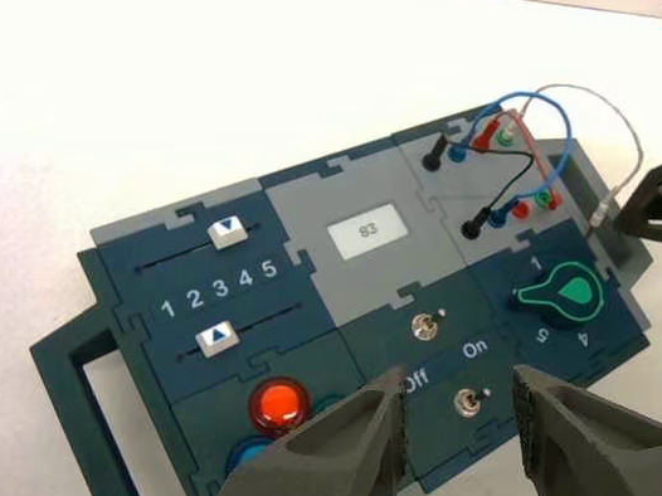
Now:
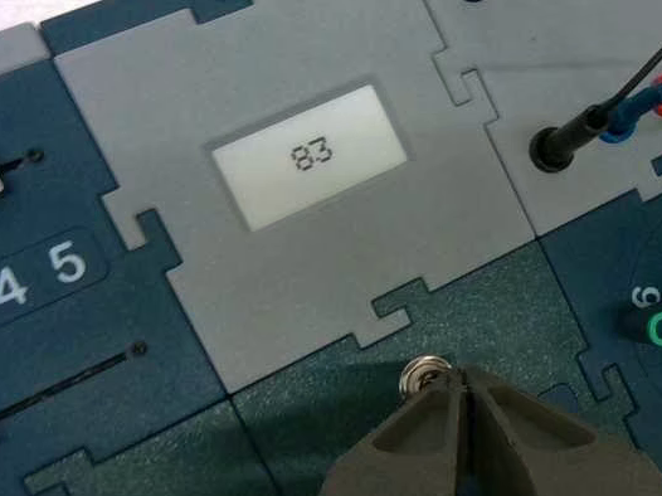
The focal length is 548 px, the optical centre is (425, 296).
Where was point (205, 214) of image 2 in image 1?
[325, 252]
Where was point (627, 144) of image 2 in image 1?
[503, 228]
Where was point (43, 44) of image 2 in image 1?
[260, 185]
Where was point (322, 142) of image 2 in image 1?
[372, 225]
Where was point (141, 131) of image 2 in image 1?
[299, 218]
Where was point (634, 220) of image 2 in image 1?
[510, 261]
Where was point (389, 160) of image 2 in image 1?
[401, 233]
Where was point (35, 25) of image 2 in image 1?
[257, 178]
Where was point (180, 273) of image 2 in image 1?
[315, 275]
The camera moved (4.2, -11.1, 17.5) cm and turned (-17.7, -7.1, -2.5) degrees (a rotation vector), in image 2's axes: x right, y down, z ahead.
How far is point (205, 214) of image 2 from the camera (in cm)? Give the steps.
Match in image 1: (325, 252)
Lens distortion: small
With the camera's turn undone = (325, 252) rotated by (17.7, 7.1, 2.5) degrees = (395, 70)
Shift in x = 395 − 205 = 190 px
Pixels from centre = 395 − 425 = -30 px
Depth = (focal length × move right − pixels from centre × move ahead) ÷ shift = (548 × 4.2 − (-30) × 17.5) ÷ 190 = (2301.6 − (-525)) ÷ 190 = 2826.6 ÷ 190 = 14.9 cm
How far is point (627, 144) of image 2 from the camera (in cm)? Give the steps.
Match in image 1: (503, 228)
Lens distortion: small
With the camera's turn undone = (503, 228) rotated by (17.7, 7.1, 2.5) degrees = (593, 44)
Shift in y = 44 − 144 = -100 px
Pixels from centre = 44 − 296 = -252 px
Depth = (focal length × move down − pixels from centre × move ahead) ÷ shift = (548 × (-11.1) − (-252) × 17.5) ÷ (-100) = (-6082.8 − (-4410)) ÷ (-100) = -1672.8 ÷ (-100) = 16.7 cm
